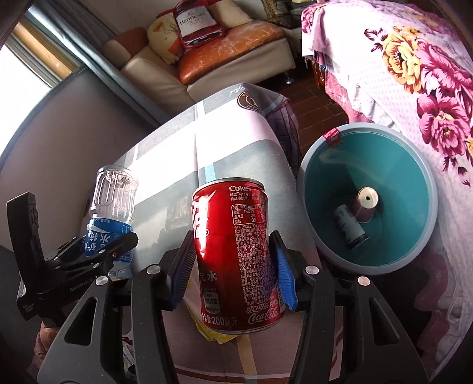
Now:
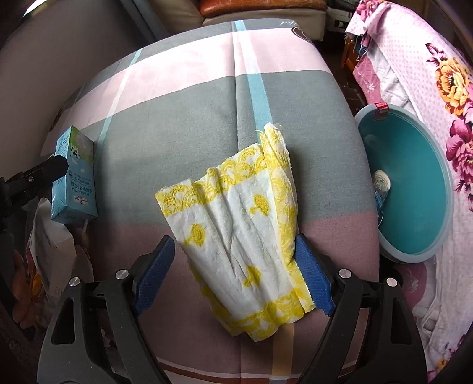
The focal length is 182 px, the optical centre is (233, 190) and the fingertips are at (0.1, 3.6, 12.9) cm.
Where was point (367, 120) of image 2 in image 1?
[322, 153]
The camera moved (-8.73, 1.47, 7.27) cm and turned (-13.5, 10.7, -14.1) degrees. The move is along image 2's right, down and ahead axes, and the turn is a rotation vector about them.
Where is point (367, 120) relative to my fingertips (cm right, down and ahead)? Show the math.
Match in image 1: (322, 153)
Lens distortion: too large to triangulate
Depth by eye ≈ 19.9 cm
Right of the camera ≈ 19.7 cm
Down from the camera ≈ -10.2 cm
Offset = (right, down, depth) - fingertips = (19.7, -10.2, 19.9) - (0.1, 3.6, 12.9) = (19.6, -13.8, 7.0) cm
Between the fingers? no
